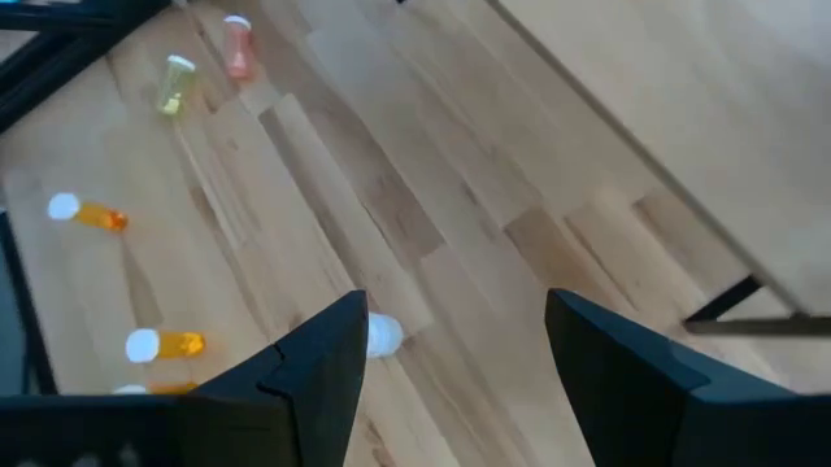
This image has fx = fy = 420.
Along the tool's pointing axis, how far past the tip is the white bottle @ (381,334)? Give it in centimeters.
~18.6 cm
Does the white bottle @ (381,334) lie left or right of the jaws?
Left
